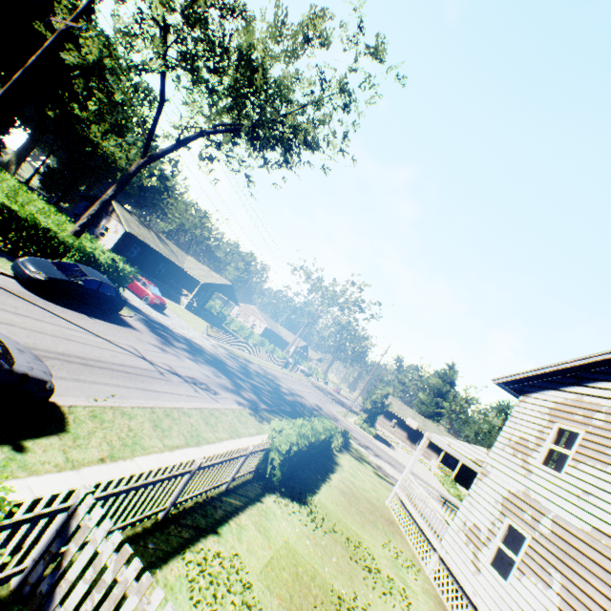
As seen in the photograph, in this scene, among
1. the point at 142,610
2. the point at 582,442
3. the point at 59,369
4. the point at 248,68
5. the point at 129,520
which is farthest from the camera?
the point at 248,68

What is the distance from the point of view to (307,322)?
57781mm

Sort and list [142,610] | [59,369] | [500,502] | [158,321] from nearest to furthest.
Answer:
[142,610], [59,369], [500,502], [158,321]

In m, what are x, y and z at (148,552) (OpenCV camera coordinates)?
(-2.62, 4.12, 5.10)

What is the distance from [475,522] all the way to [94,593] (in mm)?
12033

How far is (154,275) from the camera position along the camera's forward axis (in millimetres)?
41656

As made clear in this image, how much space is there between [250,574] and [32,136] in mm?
105619

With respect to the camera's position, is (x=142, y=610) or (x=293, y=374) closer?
(x=142, y=610)

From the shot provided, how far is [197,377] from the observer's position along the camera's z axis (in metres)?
16.0

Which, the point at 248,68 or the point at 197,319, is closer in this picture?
the point at 248,68

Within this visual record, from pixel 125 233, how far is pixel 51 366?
32180 mm

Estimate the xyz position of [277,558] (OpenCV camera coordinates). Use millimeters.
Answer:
(-644, 5770, 6980)

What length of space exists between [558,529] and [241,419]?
37.2ft

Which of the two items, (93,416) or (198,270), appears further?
(198,270)

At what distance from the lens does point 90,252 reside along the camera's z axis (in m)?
18.2

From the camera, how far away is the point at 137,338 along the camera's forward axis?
15.8 meters

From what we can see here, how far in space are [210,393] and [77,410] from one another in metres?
8.03

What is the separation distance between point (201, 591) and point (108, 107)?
23.4m

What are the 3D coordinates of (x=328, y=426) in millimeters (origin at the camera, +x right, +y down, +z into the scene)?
(1236, 6381, 16141)

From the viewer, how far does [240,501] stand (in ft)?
26.6

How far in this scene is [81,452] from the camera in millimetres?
6039

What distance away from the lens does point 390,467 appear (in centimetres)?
2806

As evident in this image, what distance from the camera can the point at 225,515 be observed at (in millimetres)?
7234
